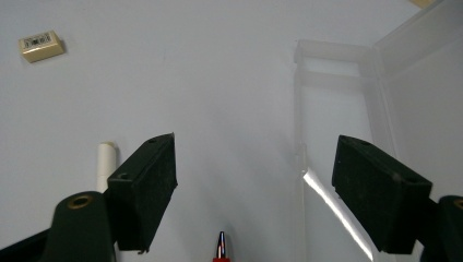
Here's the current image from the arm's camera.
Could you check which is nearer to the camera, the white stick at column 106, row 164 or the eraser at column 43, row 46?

The white stick is closest.

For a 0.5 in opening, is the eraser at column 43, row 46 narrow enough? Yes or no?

no

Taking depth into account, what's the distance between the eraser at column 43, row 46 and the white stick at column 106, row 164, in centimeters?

Close to 14.9 cm.

